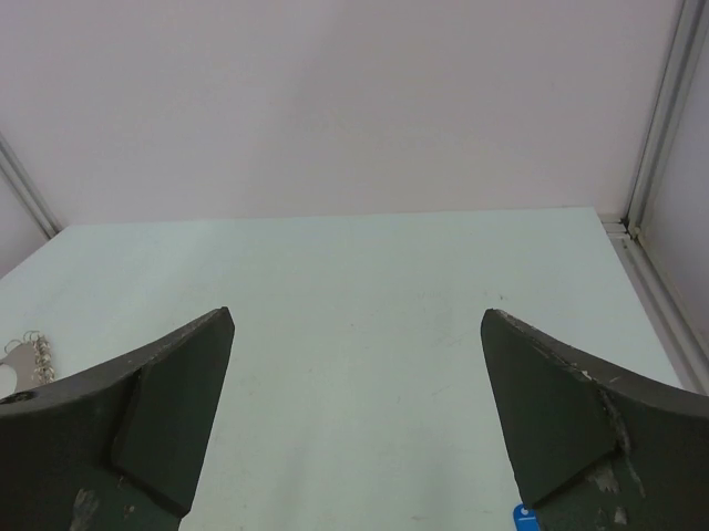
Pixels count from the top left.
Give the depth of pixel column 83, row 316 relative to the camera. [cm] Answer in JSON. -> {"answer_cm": 68.6}
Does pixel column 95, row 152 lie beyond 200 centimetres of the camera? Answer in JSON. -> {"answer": false}
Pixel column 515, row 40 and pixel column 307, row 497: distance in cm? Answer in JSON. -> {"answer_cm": 63.3}
